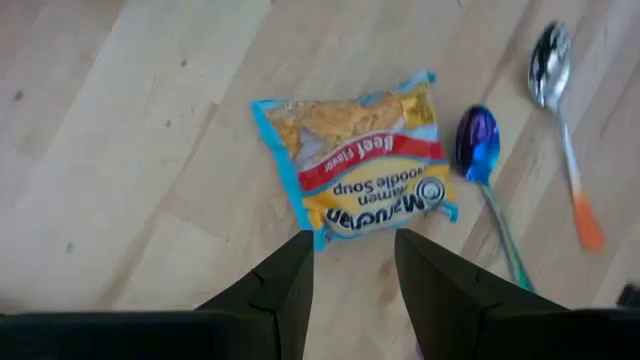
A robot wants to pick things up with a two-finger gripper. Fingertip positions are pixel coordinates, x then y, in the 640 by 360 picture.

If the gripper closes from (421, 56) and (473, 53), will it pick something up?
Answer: No

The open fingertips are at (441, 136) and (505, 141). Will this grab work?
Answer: Yes

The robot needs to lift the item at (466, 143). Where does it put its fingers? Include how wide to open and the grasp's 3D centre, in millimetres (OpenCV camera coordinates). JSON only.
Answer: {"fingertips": [[444, 125], [502, 153]], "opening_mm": 57, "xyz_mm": [126, -36, 268]}

